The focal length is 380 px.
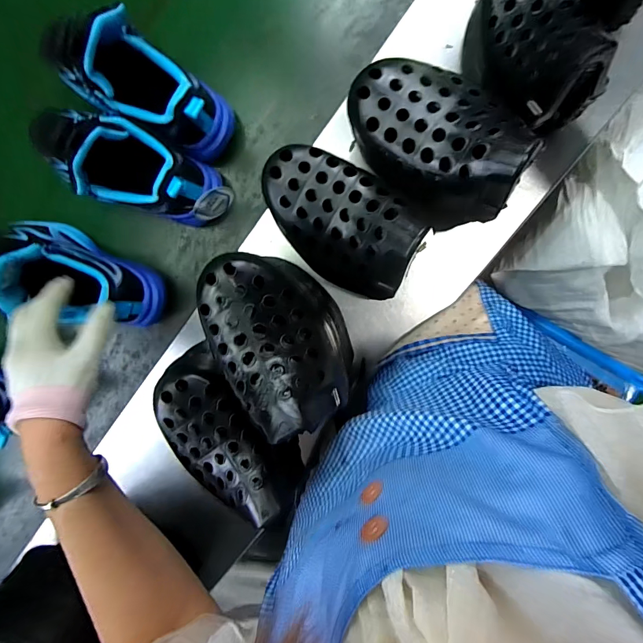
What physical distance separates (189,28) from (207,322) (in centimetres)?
36.9

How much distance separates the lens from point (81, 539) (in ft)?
0.99

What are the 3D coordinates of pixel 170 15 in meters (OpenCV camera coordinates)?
(-0.171, -0.347, 0.425)

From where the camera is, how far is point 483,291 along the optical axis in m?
0.44

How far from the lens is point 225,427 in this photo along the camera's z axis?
30.3 centimetres

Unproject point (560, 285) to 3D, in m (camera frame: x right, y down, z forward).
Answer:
(0.326, -0.049, 0.512)

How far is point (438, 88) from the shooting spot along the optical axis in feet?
0.94

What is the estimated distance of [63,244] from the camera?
17.33 inches

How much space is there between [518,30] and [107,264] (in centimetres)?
46.1

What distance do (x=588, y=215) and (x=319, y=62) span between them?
0.39 metres

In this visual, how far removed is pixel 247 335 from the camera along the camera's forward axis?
27.4 centimetres

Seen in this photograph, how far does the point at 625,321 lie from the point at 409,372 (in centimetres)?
36.9

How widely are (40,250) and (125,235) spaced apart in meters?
0.12

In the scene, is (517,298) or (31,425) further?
(517,298)

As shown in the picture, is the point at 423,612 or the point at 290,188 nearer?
the point at 423,612

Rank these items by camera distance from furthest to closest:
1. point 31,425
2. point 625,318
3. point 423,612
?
point 625,318
point 31,425
point 423,612

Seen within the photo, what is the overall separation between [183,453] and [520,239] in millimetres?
492

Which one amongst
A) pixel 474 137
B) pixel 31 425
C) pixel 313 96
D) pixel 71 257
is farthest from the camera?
pixel 313 96

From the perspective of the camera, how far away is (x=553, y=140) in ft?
1.33

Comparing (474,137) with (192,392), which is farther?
(192,392)

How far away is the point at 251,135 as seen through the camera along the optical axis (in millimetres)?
450

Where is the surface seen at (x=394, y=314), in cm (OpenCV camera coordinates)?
(8.4, -0.8, 43.5)

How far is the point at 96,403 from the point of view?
0.52 m
